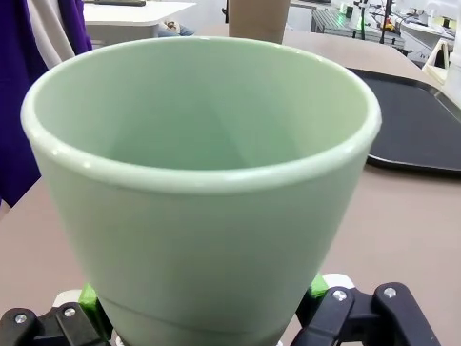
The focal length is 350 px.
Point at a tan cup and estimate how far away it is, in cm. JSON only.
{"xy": [259, 8], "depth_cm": 41.1}
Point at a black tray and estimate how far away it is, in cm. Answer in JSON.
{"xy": [429, 136], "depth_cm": 41.0}
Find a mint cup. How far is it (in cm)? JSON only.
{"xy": [202, 160], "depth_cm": 12.3}
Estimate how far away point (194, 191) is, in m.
0.051
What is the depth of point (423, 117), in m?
0.468
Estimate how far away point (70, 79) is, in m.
0.087
